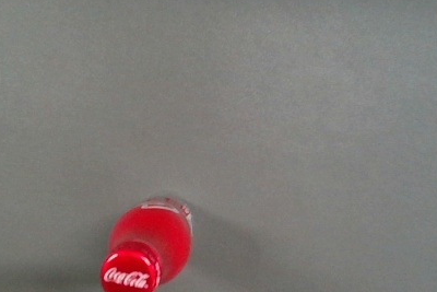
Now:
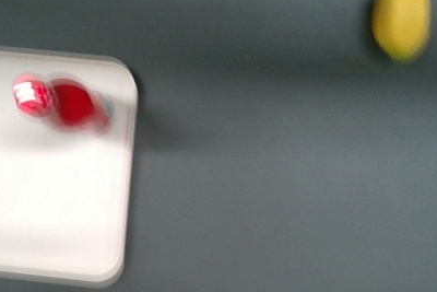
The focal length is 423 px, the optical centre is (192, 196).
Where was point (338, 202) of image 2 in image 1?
[250, 73]
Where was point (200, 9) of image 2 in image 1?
out of view
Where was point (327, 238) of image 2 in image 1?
[234, 125]
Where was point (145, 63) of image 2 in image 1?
out of view
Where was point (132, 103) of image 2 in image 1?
out of view
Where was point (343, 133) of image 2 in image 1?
out of view
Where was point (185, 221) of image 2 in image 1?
[35, 92]
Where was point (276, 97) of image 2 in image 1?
out of view
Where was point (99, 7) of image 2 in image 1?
out of view
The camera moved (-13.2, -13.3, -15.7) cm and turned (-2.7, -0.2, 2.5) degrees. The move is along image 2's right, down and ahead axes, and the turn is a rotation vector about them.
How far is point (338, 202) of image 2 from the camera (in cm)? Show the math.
Match in image 1: (250, 73)
Lens distortion: small
Corrected for the turn = (250, 73) rotated by (2.7, 0.2, -2.5) degrees = (246, 49)
Shift in y = 49 - 202 = -153 px
Pixels from centre = 49 - 196 = -147 px
Depth = (focal length * move down - pixels from centre * move ahead) / shift = (423 * (-13.3) - (-147) * (-15.7)) / (-153) = (-5625.9 - 2307.9) / (-153) = -7933.8 / (-153) = 51.9 cm
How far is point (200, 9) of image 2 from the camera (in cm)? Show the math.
Match in image 1: out of view, so can't triangulate
Estimated depth: about 49.4 cm
